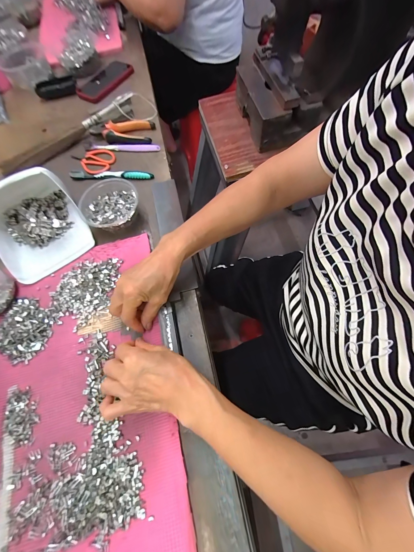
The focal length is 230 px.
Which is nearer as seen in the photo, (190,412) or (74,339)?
(190,412)

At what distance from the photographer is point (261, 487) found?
9.12 inches

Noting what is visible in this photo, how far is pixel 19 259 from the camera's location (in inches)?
16.51

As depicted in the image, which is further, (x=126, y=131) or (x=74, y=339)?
(x=126, y=131)

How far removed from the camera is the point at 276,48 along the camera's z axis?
0.451m

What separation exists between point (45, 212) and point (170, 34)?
80.4cm

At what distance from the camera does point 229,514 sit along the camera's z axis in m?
0.276

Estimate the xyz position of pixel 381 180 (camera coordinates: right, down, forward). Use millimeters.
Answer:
(158, -87, 212)

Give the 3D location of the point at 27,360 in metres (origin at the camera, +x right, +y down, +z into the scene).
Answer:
(-0.275, 0.129, 0.357)

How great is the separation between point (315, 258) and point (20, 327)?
44.8 cm

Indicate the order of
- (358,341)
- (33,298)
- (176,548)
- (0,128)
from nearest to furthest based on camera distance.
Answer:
(358,341)
(176,548)
(33,298)
(0,128)

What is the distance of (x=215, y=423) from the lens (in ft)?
0.817

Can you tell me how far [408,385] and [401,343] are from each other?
1.31 inches

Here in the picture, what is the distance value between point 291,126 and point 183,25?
65.5 centimetres

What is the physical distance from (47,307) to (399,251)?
47.8 centimetres

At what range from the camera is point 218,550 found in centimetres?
26.5

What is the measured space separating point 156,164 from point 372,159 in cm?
41.5

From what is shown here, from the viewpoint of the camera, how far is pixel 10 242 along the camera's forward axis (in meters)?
0.432

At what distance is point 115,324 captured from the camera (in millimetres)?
371

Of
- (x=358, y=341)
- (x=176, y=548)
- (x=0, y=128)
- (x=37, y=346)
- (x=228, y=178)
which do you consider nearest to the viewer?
(x=358, y=341)

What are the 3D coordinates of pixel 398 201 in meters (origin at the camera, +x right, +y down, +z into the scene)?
(0.166, -0.064, 0.202)

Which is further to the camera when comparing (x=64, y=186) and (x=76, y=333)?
(x=64, y=186)

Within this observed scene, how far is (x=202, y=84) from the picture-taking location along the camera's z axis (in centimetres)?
93.2
